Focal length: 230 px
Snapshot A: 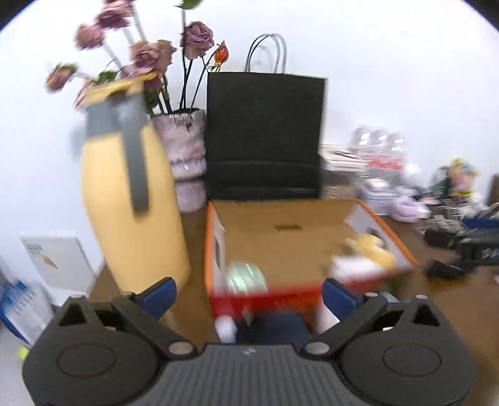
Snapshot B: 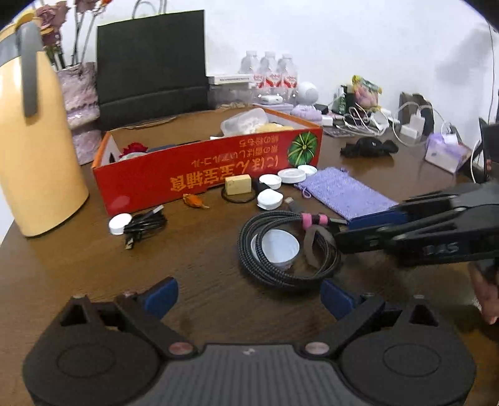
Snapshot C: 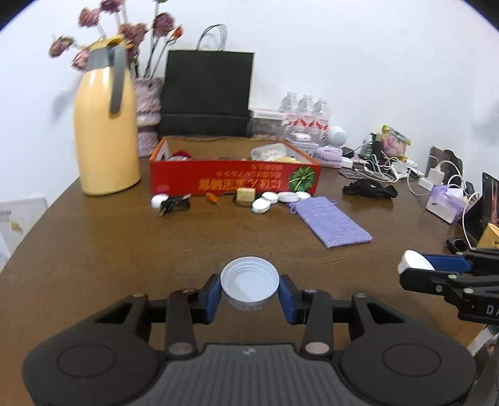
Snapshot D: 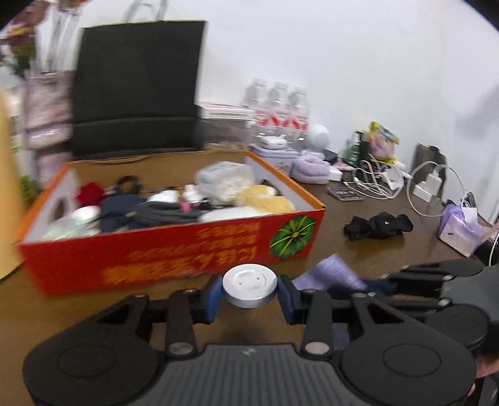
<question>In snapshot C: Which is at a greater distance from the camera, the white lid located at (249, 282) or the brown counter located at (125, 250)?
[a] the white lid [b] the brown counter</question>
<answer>[b]</answer>
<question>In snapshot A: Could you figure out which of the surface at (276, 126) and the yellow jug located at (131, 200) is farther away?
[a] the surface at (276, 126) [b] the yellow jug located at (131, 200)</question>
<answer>[a]</answer>
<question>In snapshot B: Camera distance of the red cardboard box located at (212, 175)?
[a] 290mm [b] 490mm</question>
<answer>[a]</answer>
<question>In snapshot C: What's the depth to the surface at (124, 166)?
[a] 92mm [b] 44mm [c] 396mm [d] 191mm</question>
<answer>[c]</answer>
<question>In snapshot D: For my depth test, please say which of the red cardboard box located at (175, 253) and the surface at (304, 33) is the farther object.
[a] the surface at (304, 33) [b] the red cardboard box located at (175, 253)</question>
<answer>[a]</answer>
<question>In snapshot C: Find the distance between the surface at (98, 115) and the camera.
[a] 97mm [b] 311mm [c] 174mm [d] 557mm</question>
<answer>[b]</answer>
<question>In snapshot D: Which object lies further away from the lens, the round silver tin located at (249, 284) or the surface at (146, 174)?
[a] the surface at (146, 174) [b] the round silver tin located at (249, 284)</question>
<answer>[a]</answer>
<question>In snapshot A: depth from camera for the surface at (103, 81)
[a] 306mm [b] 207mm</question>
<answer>[a]</answer>
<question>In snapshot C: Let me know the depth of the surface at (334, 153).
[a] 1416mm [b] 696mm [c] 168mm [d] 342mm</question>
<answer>[b]</answer>
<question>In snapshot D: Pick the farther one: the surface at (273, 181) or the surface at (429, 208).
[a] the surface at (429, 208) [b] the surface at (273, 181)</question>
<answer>[a]</answer>
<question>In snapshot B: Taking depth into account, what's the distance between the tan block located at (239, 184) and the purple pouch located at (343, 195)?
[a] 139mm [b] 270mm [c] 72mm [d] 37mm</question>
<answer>[a]</answer>
